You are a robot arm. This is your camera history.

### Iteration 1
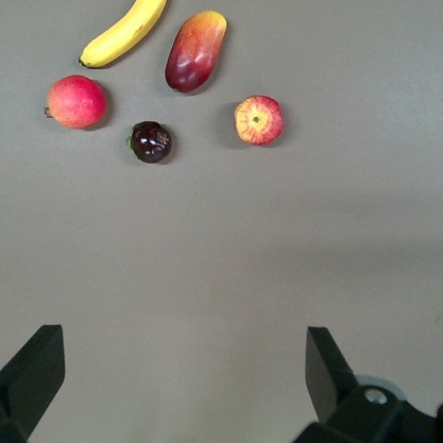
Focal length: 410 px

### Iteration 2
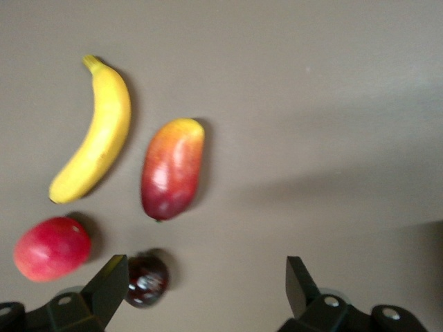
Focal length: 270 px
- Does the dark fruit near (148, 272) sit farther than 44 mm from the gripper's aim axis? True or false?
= true
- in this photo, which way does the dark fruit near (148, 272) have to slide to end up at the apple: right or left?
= left
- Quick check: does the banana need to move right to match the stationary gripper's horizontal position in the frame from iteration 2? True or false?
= true
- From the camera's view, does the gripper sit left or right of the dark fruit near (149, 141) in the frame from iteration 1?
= right
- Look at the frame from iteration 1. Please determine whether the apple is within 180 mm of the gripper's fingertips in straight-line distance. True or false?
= false
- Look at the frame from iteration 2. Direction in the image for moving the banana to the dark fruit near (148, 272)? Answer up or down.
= down
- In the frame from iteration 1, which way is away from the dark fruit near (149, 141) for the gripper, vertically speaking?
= down
